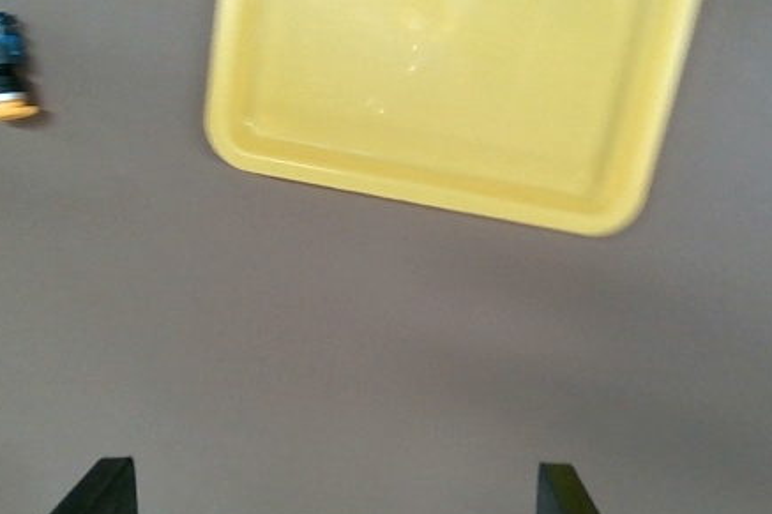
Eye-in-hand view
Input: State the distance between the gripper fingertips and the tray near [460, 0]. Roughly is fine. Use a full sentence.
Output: Measured at the fingertips, my distance to the tray near [460, 0] is 42cm.
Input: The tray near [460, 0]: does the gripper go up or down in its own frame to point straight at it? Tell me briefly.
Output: Move the gripper up.
